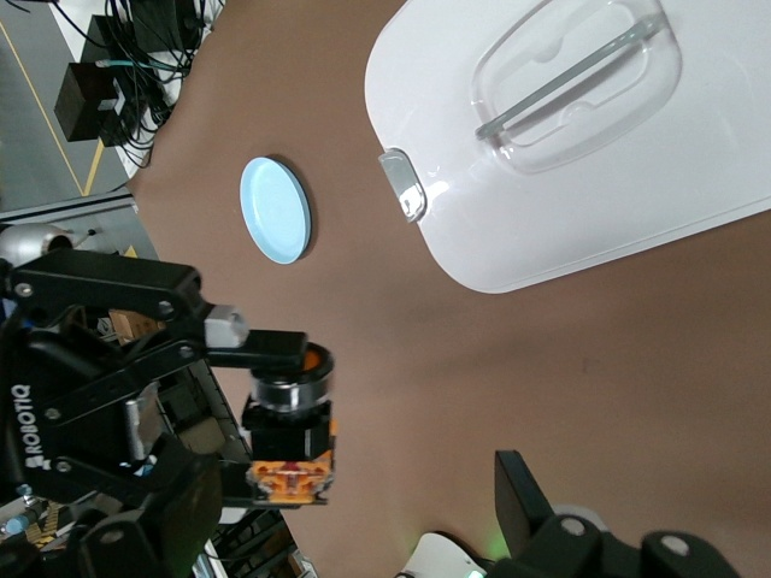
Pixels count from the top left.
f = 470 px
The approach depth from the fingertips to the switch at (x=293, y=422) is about 15.7 cm.
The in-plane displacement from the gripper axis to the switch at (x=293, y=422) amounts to 5.4 cm left and 5.0 cm down.
